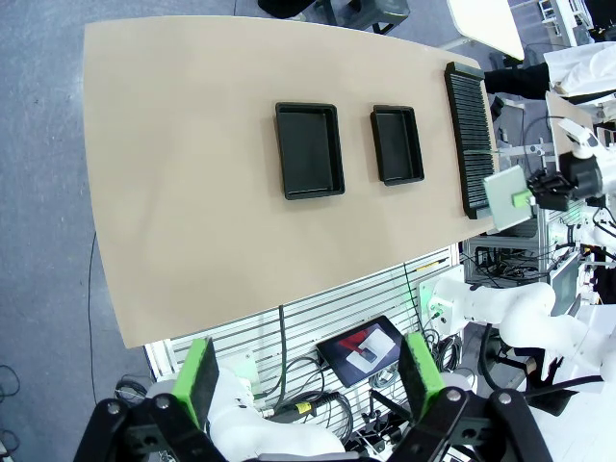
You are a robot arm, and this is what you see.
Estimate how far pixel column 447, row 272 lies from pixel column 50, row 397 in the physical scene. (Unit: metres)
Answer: Close to 1.730 metres.
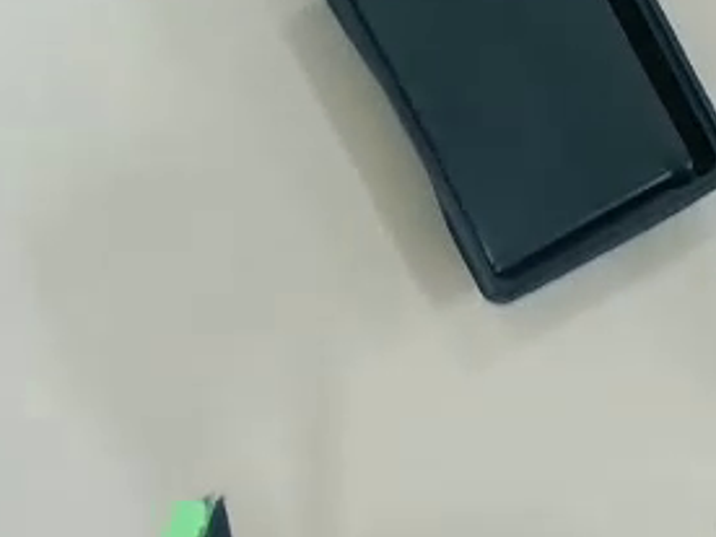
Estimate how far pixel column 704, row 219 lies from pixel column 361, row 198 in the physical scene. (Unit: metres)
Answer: Close to 0.177 metres.
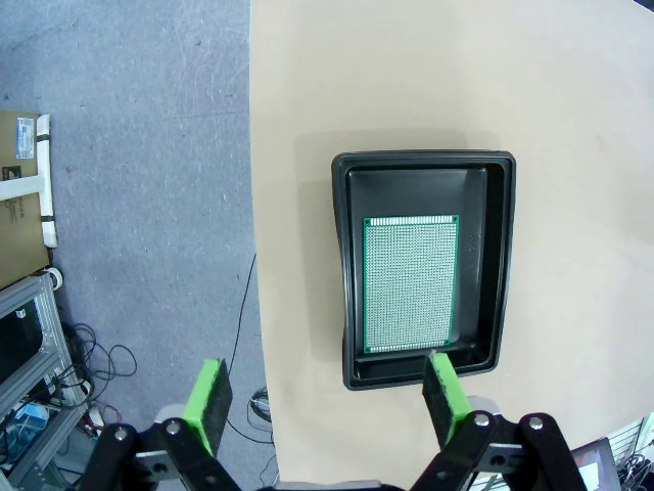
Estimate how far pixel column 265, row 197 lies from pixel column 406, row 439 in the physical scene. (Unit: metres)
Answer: Close to 0.274 metres.
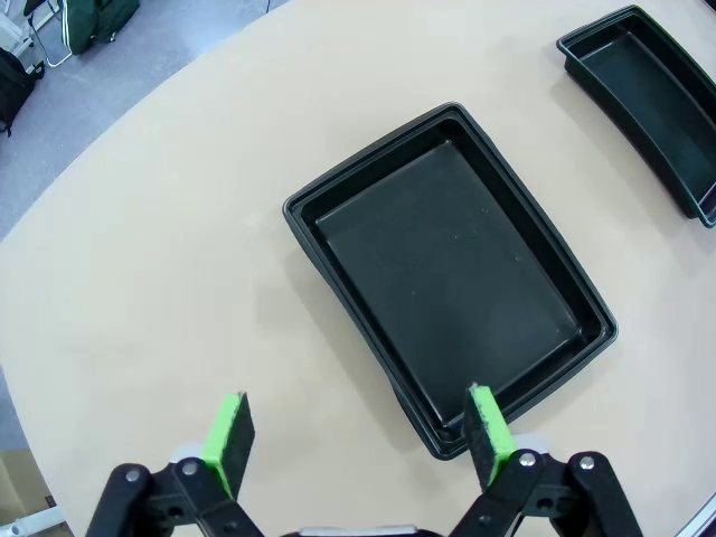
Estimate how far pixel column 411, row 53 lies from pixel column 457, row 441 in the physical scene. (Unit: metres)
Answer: Close to 0.286 metres.
